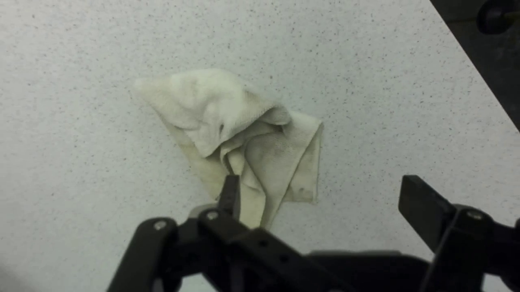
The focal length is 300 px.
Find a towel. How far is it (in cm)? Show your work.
Pixel: (250, 139)
Edges: (191, 165), (280, 103)
Size in the image = √((280 − 191)² + (165 − 103)²) = 108 px
Physical size ≈ 11.8 cm
Depth = focal length × physical size / size in the image = 300 × 11.8 / 108 = 32.8 cm
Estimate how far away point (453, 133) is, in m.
0.296
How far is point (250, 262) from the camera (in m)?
0.087
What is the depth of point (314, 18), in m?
0.265
